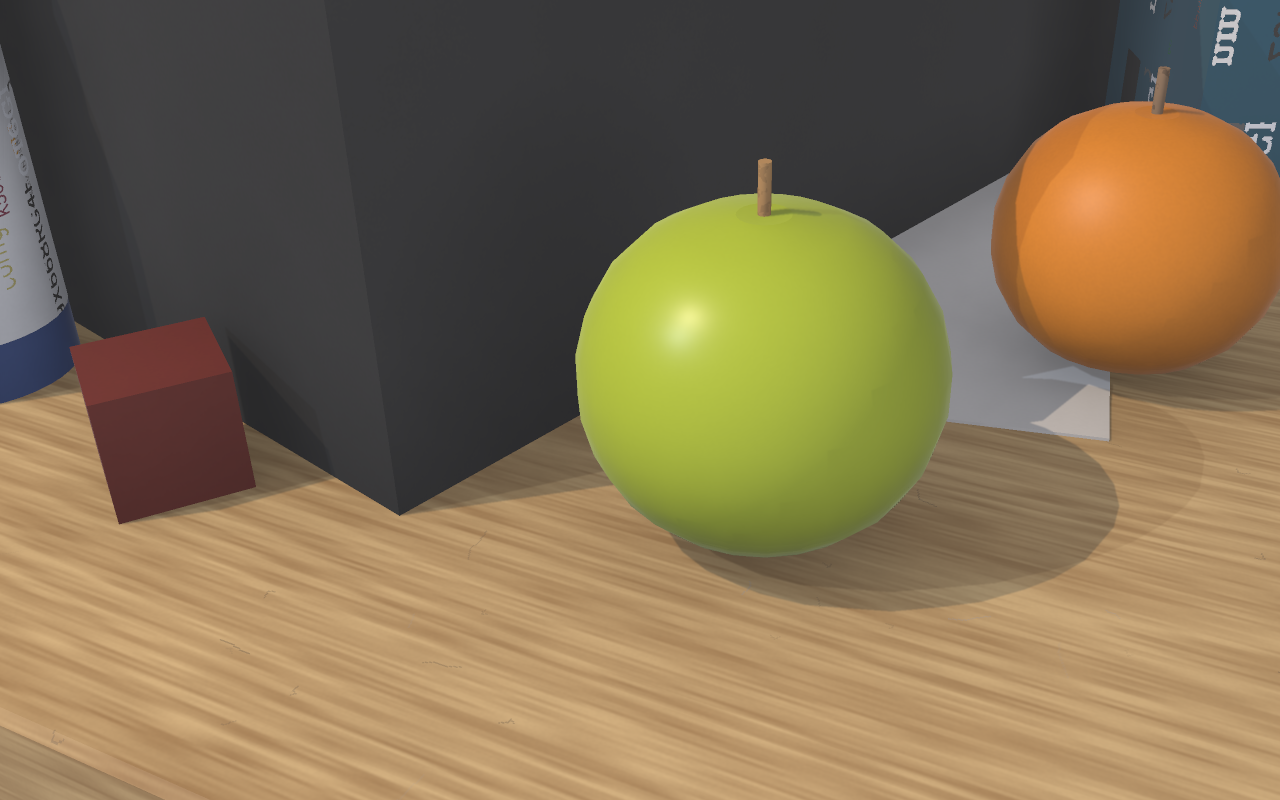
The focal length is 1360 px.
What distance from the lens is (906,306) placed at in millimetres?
241

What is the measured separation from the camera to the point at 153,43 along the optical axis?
0.279 metres

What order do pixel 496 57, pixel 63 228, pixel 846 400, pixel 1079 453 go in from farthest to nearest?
pixel 63 228 > pixel 1079 453 > pixel 496 57 > pixel 846 400

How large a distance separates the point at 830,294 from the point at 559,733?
8.8cm

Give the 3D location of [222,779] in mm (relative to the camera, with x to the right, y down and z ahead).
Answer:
(-68, 62, 223)

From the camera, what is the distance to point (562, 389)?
31.2 centimetres

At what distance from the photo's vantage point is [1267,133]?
37.8cm

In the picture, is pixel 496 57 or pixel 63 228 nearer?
pixel 496 57

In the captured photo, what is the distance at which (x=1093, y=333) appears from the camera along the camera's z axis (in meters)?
0.303

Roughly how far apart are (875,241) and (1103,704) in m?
0.090

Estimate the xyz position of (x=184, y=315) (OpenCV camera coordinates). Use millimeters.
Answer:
(-107, -20, 320)

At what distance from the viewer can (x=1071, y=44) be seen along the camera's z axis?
17.48 inches

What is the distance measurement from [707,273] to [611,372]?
0.025 metres

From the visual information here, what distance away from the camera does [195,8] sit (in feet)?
0.860

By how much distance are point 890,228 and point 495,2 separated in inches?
6.77

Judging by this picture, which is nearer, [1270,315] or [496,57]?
[496,57]

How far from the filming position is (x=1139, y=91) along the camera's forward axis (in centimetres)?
43.0

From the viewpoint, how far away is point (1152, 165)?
291 mm

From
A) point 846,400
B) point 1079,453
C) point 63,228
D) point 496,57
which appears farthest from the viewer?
point 63,228

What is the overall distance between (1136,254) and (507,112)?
0.136 m

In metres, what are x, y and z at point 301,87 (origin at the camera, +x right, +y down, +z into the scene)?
(-0.061, -0.057, 0.248)

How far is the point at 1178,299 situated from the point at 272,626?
0.651ft

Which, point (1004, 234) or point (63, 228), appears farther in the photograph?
point (63, 228)
